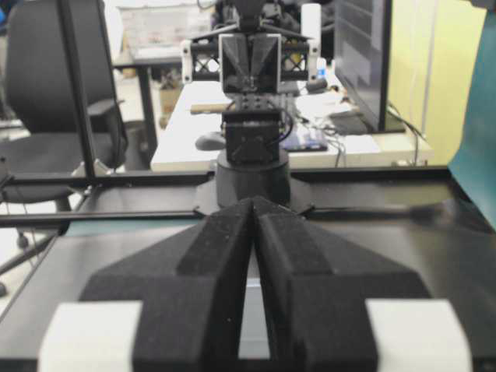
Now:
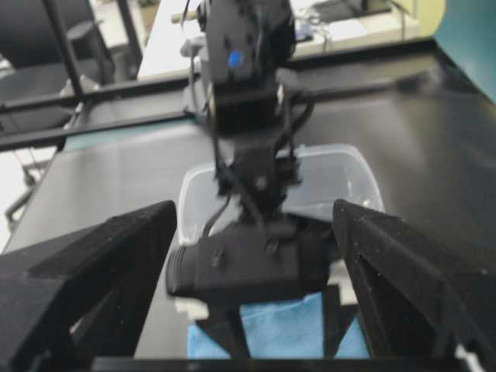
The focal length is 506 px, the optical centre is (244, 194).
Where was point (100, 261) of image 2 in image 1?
on the gripper
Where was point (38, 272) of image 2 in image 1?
on the gripper
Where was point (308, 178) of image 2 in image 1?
hidden
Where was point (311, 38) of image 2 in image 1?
[325, 148]
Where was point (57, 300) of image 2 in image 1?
on the gripper
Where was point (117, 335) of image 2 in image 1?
on the gripper
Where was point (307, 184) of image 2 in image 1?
hidden
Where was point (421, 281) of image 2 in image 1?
on the gripper
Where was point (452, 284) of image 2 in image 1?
on the gripper
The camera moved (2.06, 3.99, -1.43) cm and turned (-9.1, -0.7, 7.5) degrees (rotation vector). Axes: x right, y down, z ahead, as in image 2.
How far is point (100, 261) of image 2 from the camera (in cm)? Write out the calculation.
Match in image 1: it moves with the camera, so can't triangulate
Depth by eye: about 10.8 cm
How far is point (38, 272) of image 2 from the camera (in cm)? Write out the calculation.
Match in image 1: it moves with the camera, so can't triangulate
Depth by eye: about 9.0 cm
